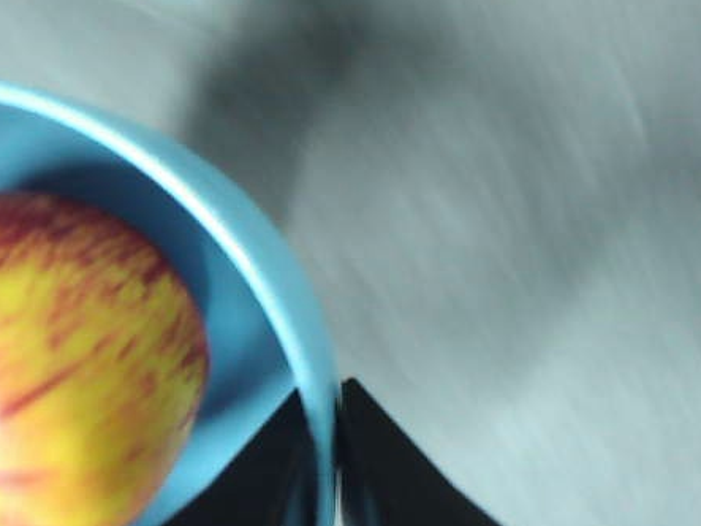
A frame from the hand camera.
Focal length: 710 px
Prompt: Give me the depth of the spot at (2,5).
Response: 22.5 cm

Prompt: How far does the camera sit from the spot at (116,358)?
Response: 11.5 cm

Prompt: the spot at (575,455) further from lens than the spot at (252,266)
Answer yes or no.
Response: yes

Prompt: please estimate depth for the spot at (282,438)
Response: 9.9 cm

